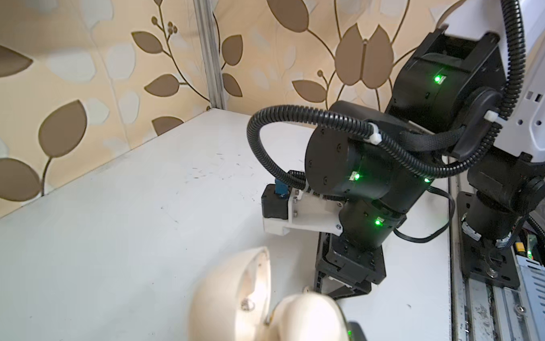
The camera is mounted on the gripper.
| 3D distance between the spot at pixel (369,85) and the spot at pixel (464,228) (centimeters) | 42.9 |
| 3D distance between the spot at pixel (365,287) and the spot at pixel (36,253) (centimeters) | 47.8 |
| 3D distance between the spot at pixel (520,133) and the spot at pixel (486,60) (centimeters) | 17.9 |
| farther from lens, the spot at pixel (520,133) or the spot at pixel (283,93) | spot at pixel (283,93) |
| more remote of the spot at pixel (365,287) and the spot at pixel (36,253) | spot at pixel (36,253) |
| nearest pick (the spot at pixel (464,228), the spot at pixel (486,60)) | spot at pixel (486,60) |
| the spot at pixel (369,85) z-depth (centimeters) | 69.6 |
